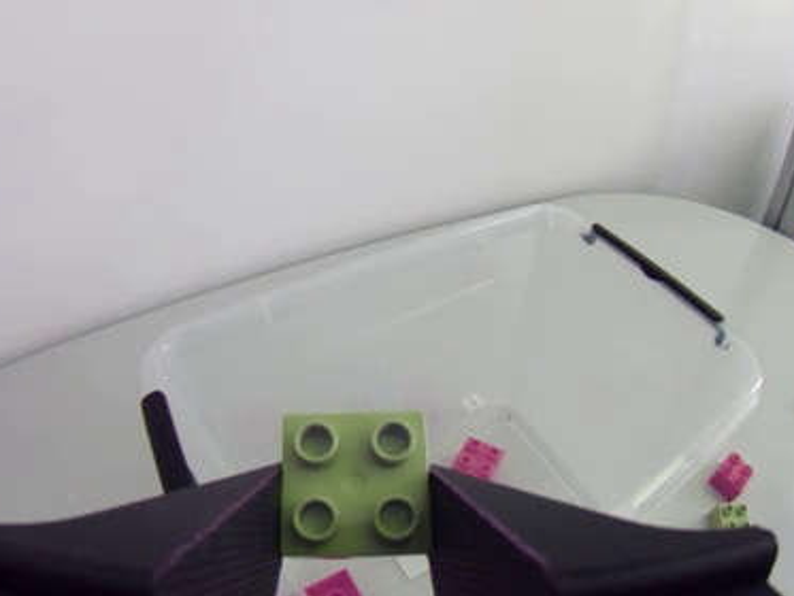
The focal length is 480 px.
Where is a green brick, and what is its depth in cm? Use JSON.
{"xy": [354, 460], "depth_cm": 10.2}
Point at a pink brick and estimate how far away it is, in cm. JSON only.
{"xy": [482, 456], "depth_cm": 34.7}
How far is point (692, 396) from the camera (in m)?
0.242
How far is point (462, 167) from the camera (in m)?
0.586
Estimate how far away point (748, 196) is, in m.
0.958
